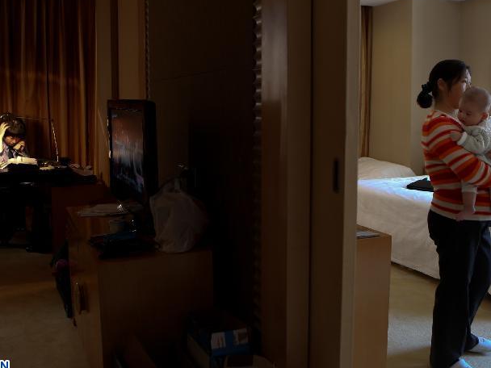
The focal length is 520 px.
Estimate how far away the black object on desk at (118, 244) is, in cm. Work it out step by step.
Opposite edges: (91, 246), (153, 241)
Actual size ~ 24.7 cm
Apparent size = sqrt((153 - 91)**2 + (246 - 241)**2) = 62 px
Distance from the camera = focal length * actual size / apparent size = 520 * 24.7 / 62 = 207.2 cm
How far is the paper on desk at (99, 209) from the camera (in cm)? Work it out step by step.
Opposite edges: (77, 212), (127, 208)
Actual size ~ 26.7 cm
Apparent size = sqrt((127 - 77)**2 + (212 - 208)**2) = 50 px
Distance from the camera = focal length * actual size / apparent size = 520 * 26.7 / 50 = 277.7 cm
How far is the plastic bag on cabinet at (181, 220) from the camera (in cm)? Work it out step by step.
Opposite edges: (177, 179), (177, 253)
Actual size ~ 29.3 cm
Apparent size = 253 - 179 = 74 px
Distance from the camera = focal length * actual size / apparent size = 520 * 29.3 / 74 = 205.9 cm
